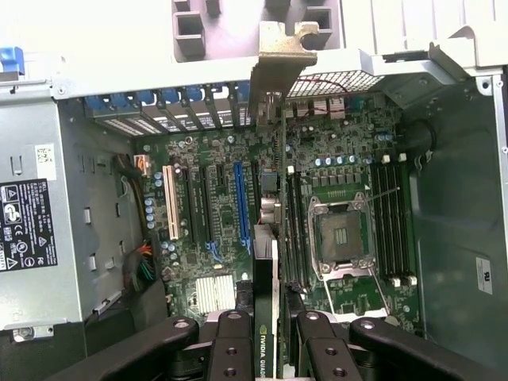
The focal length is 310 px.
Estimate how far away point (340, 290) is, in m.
0.38
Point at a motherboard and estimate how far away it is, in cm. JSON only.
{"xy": [212, 186], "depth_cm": 37.5}
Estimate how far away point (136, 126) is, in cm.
31.7
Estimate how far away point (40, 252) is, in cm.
22.7
